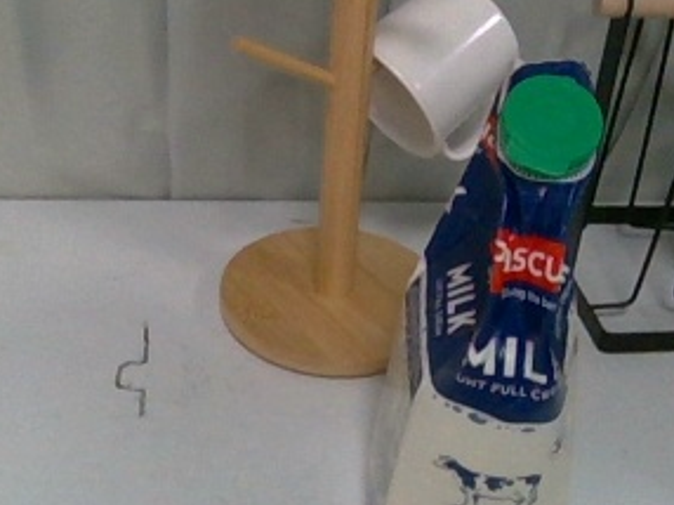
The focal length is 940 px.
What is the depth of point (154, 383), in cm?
47.2
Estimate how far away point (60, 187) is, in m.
0.606
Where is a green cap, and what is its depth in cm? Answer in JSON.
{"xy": [547, 116], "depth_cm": 27.5}
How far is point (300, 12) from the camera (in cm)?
52.2
